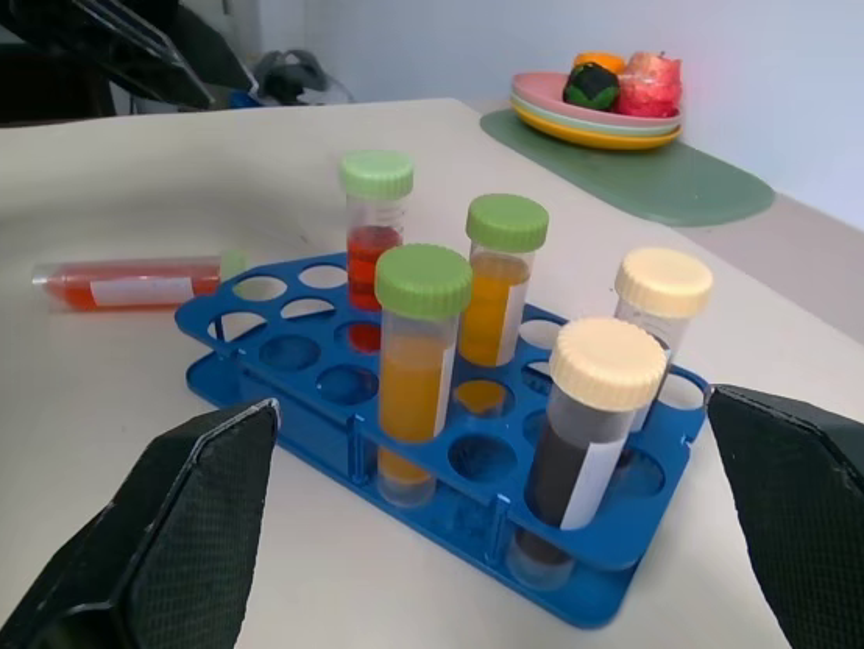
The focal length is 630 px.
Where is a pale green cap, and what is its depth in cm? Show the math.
Pixel: (423, 280)
Edge pixels: (377, 278), (470, 285)
Span in the image = √((470 − 377)² + (285 − 278)²) = 93 px
Physical span ≈ 3.2 cm
Distance = focal length × physical span ÷ span in the image = 630 × 3.2 ÷ 93 = 21.7 cm
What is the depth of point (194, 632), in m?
0.07
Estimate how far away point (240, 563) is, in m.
0.08
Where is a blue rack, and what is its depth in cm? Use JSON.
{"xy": [301, 362], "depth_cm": 29.6}
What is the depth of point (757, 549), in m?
0.09
